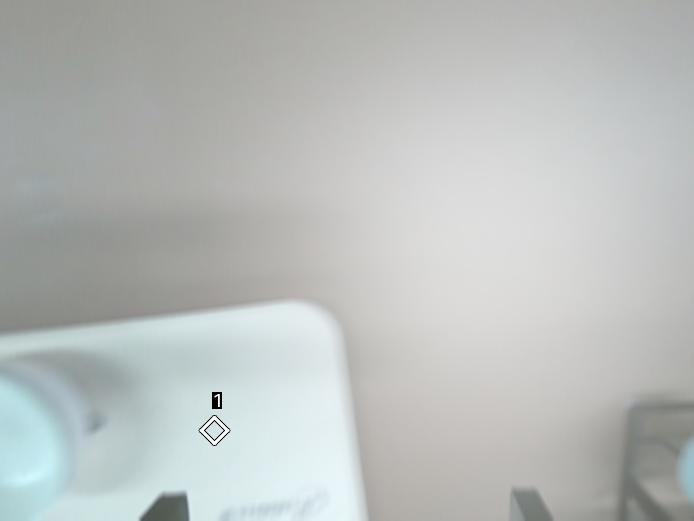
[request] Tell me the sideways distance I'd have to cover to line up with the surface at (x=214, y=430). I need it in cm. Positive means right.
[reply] -12.4
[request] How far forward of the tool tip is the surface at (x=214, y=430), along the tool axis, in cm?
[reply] 25.0
